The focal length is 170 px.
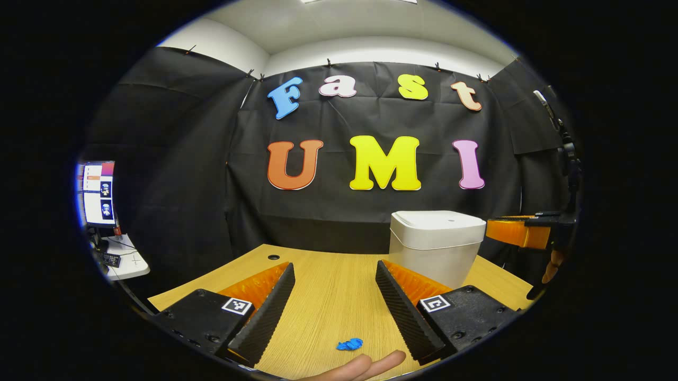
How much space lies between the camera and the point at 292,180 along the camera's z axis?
784 millimetres

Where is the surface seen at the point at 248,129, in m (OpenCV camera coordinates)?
(-0.517, -0.434, 0.812)

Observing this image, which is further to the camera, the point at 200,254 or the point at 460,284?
the point at 200,254

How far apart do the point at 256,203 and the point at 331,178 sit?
40.4cm

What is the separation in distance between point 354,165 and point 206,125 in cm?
84.5

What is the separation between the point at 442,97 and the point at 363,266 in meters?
1.086

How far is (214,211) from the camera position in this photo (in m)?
0.705

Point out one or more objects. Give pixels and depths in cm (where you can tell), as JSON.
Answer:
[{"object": "monitor", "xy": [98, 193]}, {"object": "blue crumpled paper", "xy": [349, 344]}, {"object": "white garbage bin", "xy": [437, 246], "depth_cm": 24.5}, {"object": "wooden desk", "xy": [328, 296], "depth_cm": 39.0}]

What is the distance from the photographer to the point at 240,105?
0.836 metres

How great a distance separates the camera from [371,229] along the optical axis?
69.2 cm

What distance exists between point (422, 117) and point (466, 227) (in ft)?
2.625

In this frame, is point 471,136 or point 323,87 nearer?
point 471,136

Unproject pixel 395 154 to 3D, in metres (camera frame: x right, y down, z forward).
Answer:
(0.279, -0.221, 0.755)

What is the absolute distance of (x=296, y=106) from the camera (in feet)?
2.657

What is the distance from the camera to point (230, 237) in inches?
30.52

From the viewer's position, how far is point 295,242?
0.758 meters

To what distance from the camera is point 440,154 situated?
2.383 ft

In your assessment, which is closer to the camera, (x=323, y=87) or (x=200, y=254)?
(x=200, y=254)
